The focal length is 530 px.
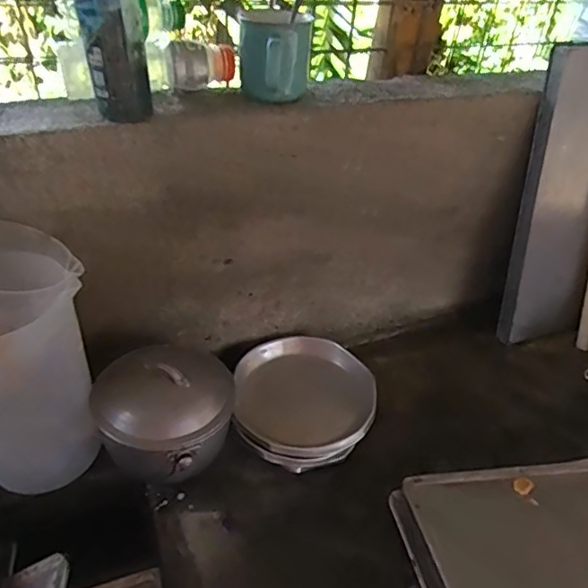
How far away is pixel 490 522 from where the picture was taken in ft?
1.955

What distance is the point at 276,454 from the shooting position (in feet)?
2.210

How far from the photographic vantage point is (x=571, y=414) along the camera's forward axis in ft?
2.575

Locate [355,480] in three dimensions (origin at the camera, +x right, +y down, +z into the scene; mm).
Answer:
(77, 234, 668)

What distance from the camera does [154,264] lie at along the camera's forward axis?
0.658 m

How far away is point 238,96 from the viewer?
2.097 ft

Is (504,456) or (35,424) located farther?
(504,456)

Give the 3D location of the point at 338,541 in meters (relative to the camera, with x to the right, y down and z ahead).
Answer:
(0.051, 0.286, 0.615)

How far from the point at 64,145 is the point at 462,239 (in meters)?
0.584

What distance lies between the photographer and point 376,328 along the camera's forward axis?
0.896 metres

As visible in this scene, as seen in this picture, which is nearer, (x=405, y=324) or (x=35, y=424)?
(x=35, y=424)

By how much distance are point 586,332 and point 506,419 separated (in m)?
0.241

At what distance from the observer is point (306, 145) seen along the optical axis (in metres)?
0.649

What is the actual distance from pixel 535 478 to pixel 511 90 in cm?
49.6

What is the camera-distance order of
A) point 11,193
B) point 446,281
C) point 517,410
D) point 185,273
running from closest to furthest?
1. point 11,193
2. point 185,273
3. point 517,410
4. point 446,281

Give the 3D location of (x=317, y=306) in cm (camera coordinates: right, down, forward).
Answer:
(3.6, 2.0, 81.5)

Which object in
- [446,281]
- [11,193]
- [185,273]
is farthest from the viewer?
[446,281]

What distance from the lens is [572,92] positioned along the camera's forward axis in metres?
0.708

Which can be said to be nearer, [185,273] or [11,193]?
[11,193]

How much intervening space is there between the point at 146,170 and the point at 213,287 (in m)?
0.195

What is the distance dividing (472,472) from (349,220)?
365 mm

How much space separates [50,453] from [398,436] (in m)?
0.442

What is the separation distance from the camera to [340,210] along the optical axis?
0.725 m
